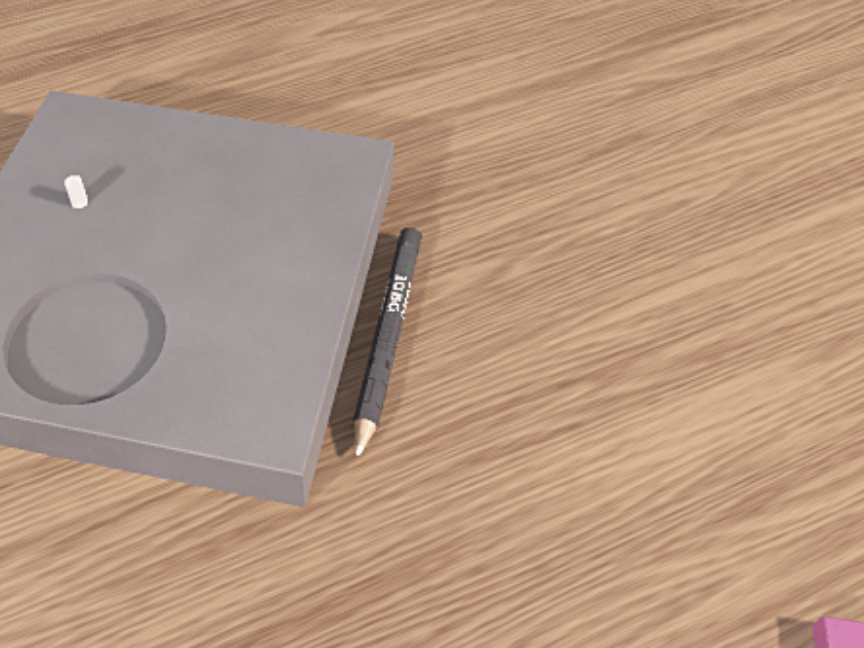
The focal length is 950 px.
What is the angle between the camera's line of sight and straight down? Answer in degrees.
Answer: 36
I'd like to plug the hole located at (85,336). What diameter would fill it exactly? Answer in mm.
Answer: 51
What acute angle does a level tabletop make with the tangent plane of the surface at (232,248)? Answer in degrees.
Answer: 0
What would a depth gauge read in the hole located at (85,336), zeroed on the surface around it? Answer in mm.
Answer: 5
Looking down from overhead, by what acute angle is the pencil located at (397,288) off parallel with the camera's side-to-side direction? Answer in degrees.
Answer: 81
